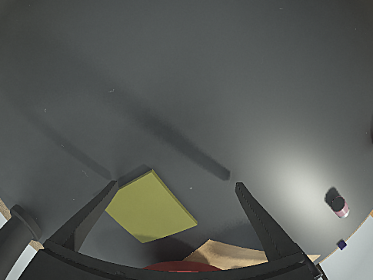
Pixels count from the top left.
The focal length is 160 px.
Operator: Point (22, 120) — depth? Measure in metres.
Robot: 0.115 metres.
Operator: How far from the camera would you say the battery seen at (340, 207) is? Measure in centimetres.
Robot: 13.9 centimetres, roughly.
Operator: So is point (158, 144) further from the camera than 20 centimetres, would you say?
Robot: No
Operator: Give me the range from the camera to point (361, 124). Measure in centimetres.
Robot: About 12.0 centimetres.
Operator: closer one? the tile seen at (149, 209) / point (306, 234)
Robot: I'd say the tile seen at (149, 209).
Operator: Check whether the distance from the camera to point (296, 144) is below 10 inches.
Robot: Yes
